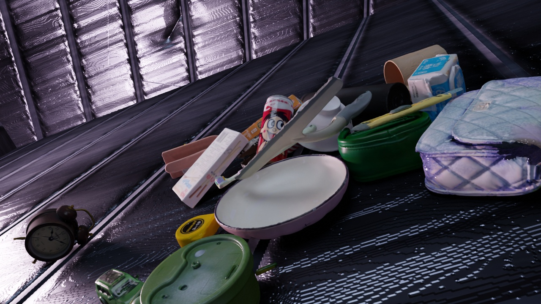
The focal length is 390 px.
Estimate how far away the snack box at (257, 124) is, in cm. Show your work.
Edges: (246, 137), (298, 98)
True span: about 12.9 cm
Span in pixels = sqrt((298 - 246)^2 + (137 - 98)^2) = 65 px
Depth = focal length * true span / span in pixels = 390 * 12.9 / 65 = 77.4 cm
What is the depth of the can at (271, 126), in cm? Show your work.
Edges: (281, 95), (269, 163)
True span: about 12.0 cm
Span in pixels = sqrt((281 - 269)^2 + (163 - 95)^2) = 69 px
Depth = focal length * true span / span in pixels = 390 * 12.0 / 69 = 67.8 cm
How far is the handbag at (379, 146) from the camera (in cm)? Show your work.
Edges: (337, 142), (431, 121)
True span: about 13.8 cm
Span in pixels = sqrt((431 - 337)^2 + (142 - 121)^2) = 96 px
Depth = focal length * true span / span in pixels = 390 * 13.8 / 96 = 56.1 cm
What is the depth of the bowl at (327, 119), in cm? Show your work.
Edges: (334, 96), (334, 151)
True span: about 9.7 cm
Span in pixels = 151 - 96 = 55 px
Depth = focal length * true span / span in pixels = 390 * 9.7 / 55 = 68.8 cm
